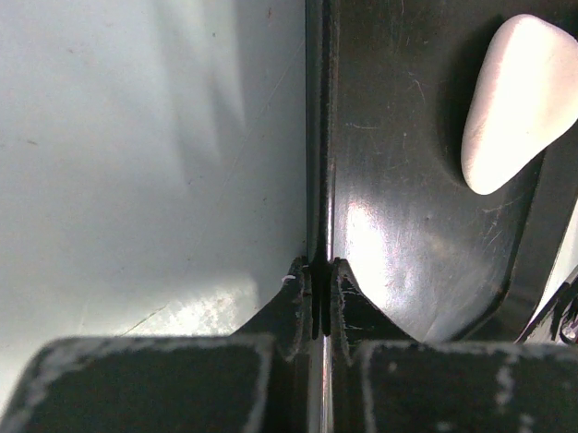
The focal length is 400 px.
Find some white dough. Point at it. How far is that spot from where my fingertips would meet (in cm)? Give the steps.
Where the fingertips would meet: at (324, 267), depth ≈ 14.9 cm
White dough: at (531, 95), depth ≈ 18.0 cm
Ahead = object depth − fingertip depth = 18.0 − 14.9 = 3.1 cm
Right of the fingertips ≈ 9.4 cm
Down from the fingertips ≈ -7.4 cm
Total distance = √(ahead² + right² + down²) = √(3.1² + 9.4² + (-7.4)²) = 12.4 cm
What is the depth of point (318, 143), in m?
0.122
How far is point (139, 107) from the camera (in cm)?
9.4
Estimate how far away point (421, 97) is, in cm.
16.3
